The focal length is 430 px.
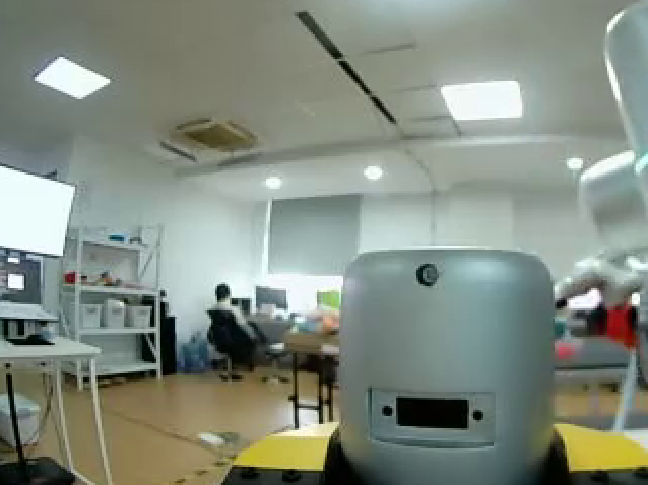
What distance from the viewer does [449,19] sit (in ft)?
7.496

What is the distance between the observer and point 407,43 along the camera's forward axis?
2596 millimetres

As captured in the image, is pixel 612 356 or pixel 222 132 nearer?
pixel 612 356

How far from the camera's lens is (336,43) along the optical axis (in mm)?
2678

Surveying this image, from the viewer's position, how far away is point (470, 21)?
2263mm

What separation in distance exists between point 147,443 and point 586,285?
276.4 centimetres

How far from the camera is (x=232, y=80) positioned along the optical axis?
3.224 metres

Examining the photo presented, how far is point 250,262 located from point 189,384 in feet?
7.237

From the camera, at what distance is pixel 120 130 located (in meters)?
4.227

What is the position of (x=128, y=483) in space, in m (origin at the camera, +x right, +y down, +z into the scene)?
(-1.133, 1.213, 1.859)

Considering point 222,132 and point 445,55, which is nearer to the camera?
point 445,55

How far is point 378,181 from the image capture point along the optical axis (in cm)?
522.5

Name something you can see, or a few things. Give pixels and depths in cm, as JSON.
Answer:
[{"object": "silver probe", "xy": [445, 433], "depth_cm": 7.6}]

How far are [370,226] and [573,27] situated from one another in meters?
3.612

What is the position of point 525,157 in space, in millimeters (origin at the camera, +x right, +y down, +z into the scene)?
(2084, -923, 4123)

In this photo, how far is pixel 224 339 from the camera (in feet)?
16.838

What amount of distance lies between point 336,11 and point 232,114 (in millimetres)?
1794

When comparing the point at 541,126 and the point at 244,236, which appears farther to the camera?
the point at 244,236
